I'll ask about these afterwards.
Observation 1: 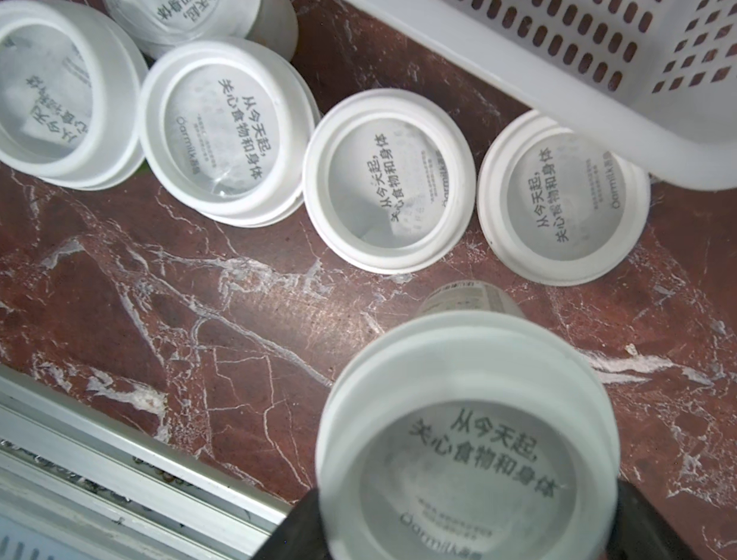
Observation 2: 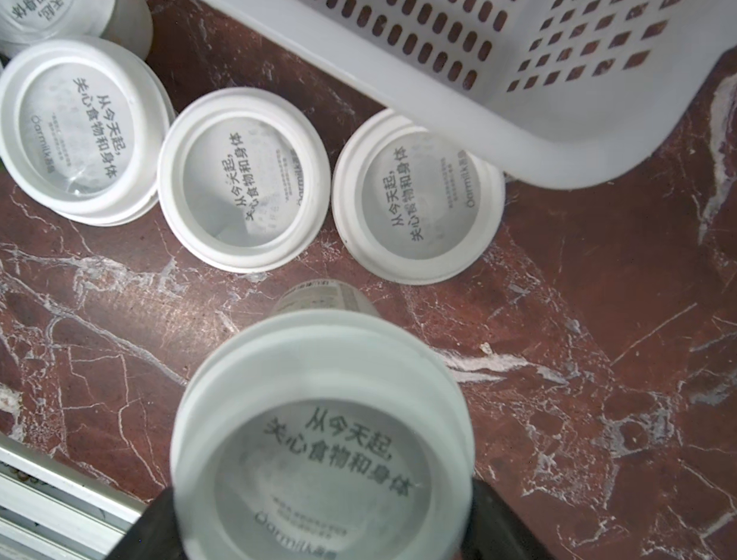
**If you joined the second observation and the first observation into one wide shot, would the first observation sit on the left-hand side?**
Yes.

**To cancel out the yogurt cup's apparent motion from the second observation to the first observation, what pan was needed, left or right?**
Right.

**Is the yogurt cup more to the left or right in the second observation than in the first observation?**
Left.

